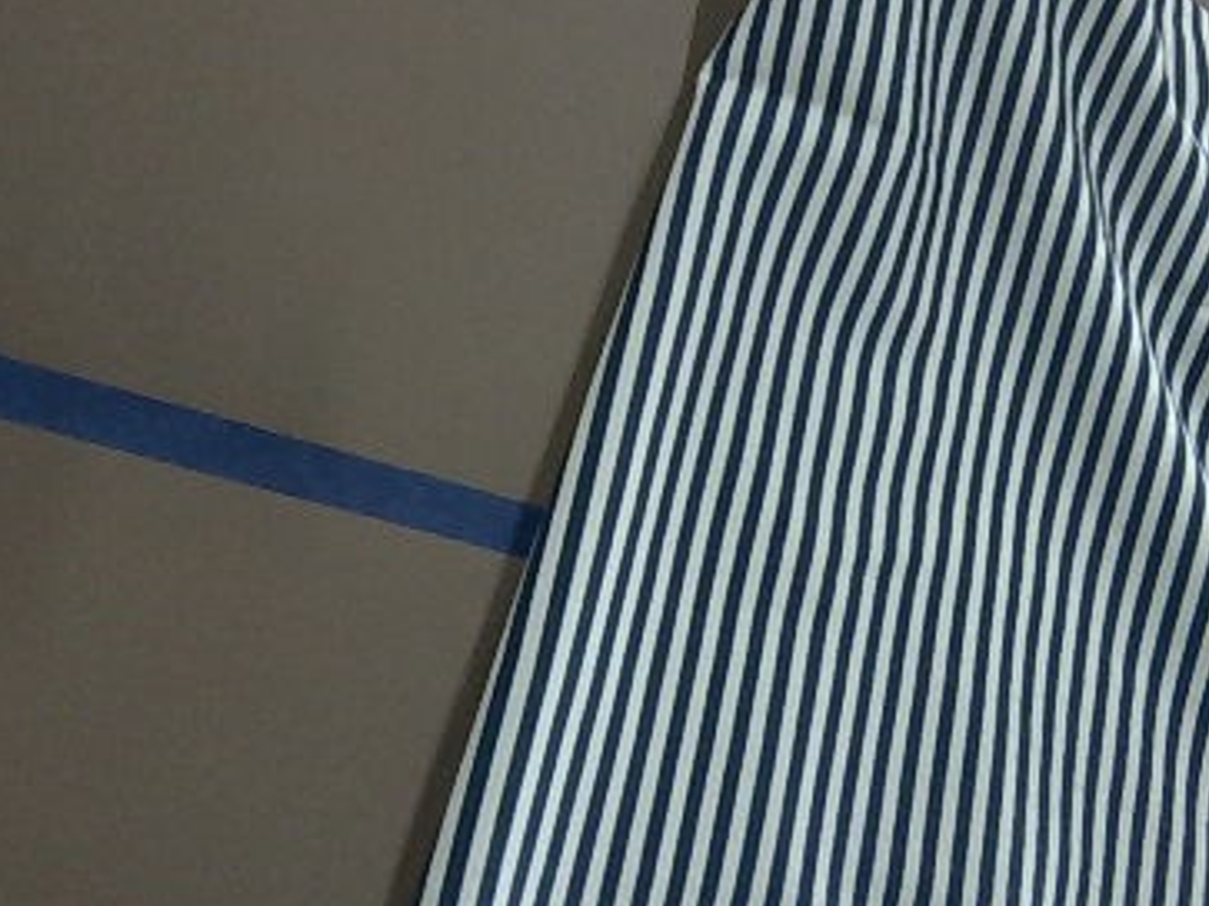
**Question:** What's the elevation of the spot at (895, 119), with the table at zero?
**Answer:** 1.7 cm

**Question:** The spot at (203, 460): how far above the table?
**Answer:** 0.0 cm

